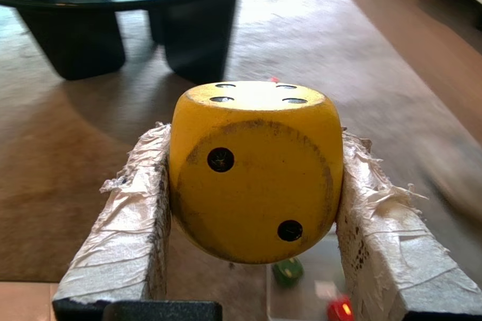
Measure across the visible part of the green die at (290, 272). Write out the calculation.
True size ≈ 6.4 cm
Opposite edges: (274, 278), (303, 268)
Apparent size = sqrt((303 - 274)^2 + (278 - 268)^2) = 31 px
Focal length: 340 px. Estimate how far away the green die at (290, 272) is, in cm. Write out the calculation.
Distance = focal length * true size / apparent size = 340 * 6.4 / 31 = 70.2 cm
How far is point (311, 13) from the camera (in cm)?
146.4
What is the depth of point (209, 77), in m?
1.079
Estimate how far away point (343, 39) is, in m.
1.337
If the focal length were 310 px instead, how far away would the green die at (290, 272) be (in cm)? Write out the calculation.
Distance = focal length * true size / apparent size = 310 * 6.4 / 31 = 64.0 cm
